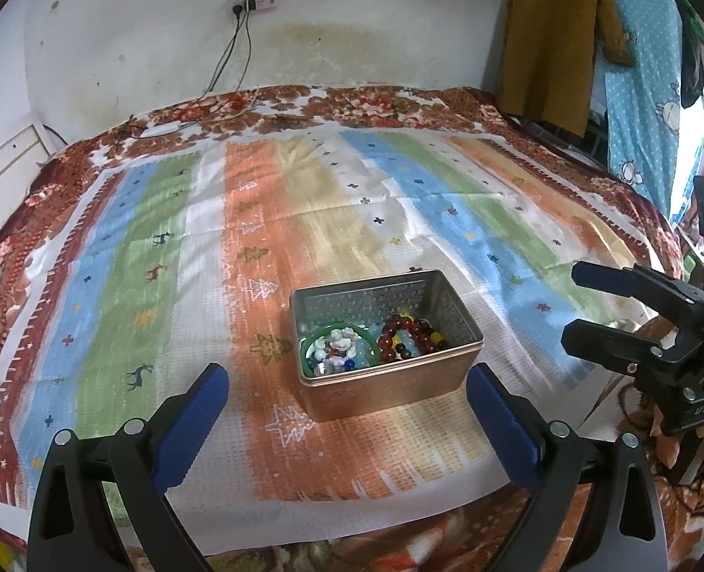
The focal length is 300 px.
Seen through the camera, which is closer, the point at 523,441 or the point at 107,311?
the point at 523,441

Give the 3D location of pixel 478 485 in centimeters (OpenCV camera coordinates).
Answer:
(9.6, 15.0, 17.0)

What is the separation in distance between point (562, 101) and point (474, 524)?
129.0 cm

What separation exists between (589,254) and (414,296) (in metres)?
0.451

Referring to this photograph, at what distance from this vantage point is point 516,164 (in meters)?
0.765

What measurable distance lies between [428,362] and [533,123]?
53.24 inches

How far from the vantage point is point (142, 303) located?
29.6cm

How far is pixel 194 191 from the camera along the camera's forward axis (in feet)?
1.607

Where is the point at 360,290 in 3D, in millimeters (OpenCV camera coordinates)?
(8, 4, 265)

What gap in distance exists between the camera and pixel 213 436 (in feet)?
0.661

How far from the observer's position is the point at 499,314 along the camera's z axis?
319 mm

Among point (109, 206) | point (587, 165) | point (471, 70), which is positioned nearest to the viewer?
point (109, 206)

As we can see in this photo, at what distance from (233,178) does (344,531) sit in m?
0.588

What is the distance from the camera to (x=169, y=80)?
2.400 ft

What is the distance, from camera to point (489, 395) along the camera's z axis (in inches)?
3.50

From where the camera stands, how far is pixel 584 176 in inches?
29.27

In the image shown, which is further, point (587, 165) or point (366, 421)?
point (587, 165)
